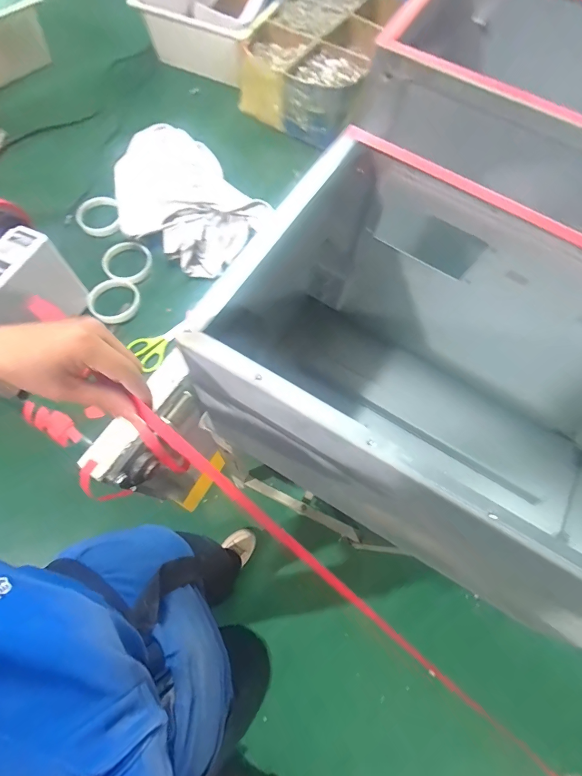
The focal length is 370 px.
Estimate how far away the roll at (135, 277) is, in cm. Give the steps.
Opposite edges: (101, 262), (152, 262)
True span ≈ 9.5 cm
Apparent span = 152 - 101 = 51 px
Depth = focal length · true span / apparent span = 370 · 9.5 / 51 = 68.9 cm
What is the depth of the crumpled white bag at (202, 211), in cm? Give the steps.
Opposite edges: (123, 154), (239, 252)
True span ≈ 30.0 cm
Apparent span = √((239 - 123)² + (252 - 154)²) = 152 px
Depth = focal length · true span / apparent span = 370 · 30.0 / 152 = 73.0 cm
